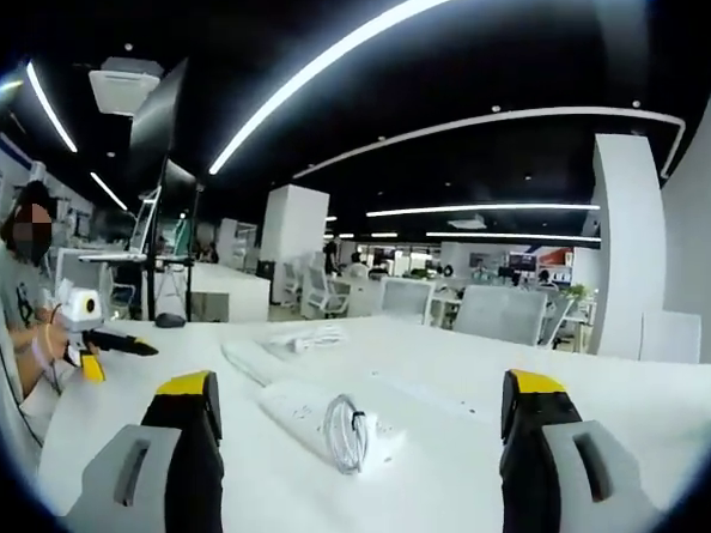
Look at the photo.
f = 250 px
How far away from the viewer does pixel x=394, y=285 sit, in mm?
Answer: Around 2068 mm.
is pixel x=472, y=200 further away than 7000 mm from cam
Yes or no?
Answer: no
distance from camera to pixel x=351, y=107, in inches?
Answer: 99.2 in or so.
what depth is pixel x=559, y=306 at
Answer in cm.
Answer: It's roughly 147.1 cm from the lens.
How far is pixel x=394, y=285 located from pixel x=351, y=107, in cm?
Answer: Around 208.5 cm, point to point.
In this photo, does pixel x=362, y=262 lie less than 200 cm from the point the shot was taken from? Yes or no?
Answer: no
